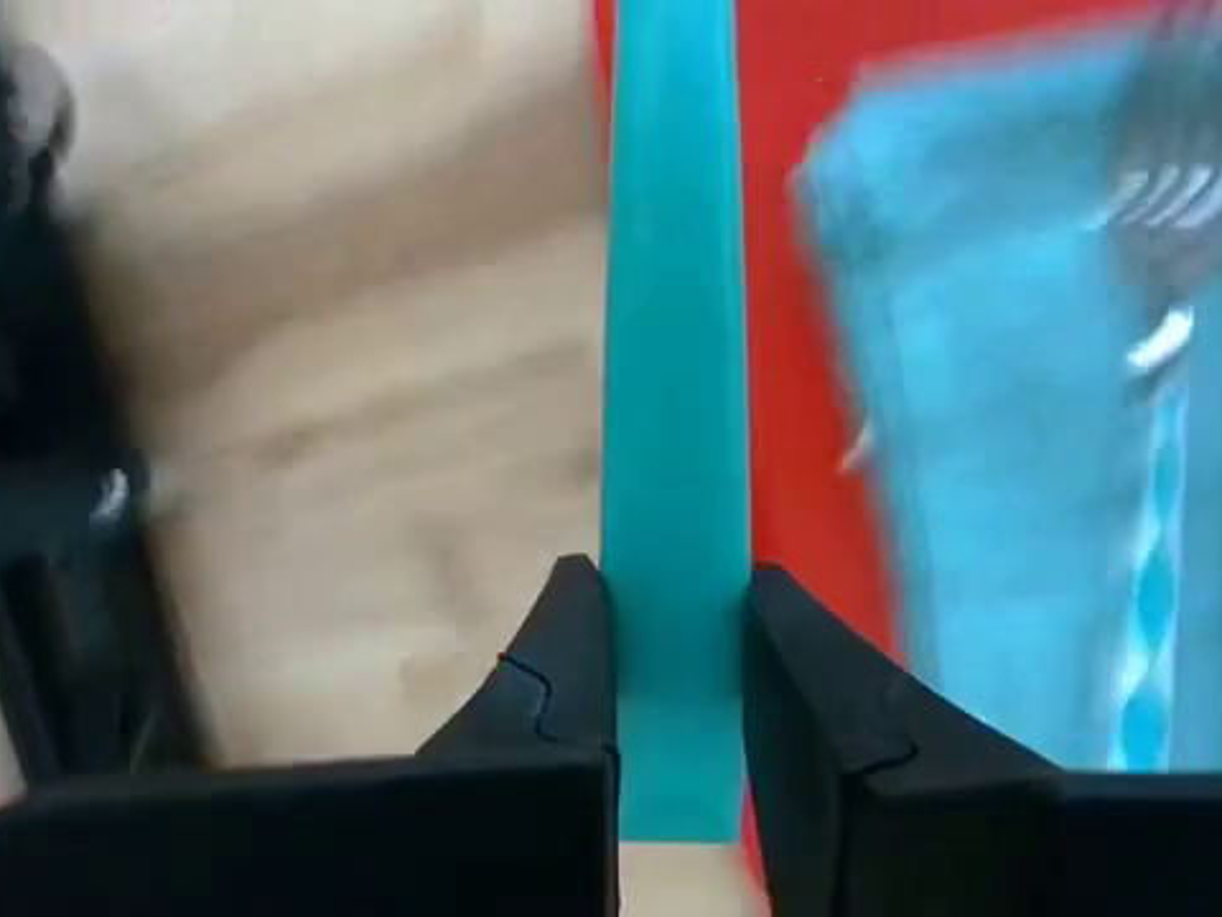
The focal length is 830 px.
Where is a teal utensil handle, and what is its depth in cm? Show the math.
Location: (678, 347)
Opposite edges: (604, 421), (747, 421)
Apparent size = 747 - 604 = 143 px
Real size ~ 1.7 cm
Depth = focal length * real size / apparent size = 830 * 1.7 / 143 = 9.9 cm
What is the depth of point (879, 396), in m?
0.232
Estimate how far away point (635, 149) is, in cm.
9.5
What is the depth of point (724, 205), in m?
0.095
